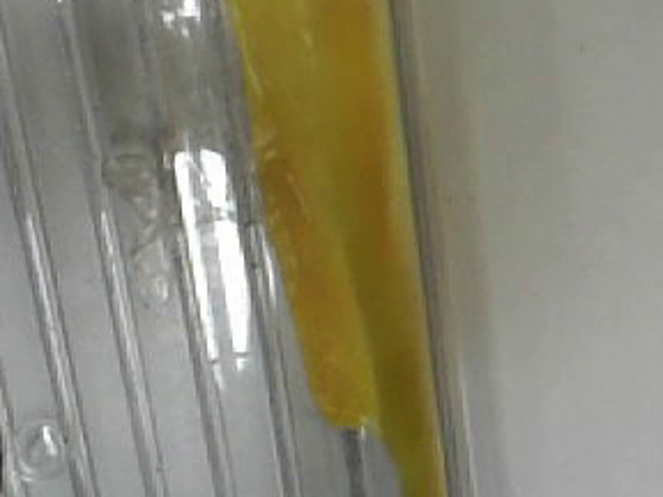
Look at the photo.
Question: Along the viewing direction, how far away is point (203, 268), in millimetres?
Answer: 187 millimetres.

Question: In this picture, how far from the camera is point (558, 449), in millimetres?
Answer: 198 millimetres.

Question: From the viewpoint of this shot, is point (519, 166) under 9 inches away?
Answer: Yes.

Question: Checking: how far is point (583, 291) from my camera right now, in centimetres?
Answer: 18.8 centimetres.

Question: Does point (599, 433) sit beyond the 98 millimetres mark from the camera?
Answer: Yes.

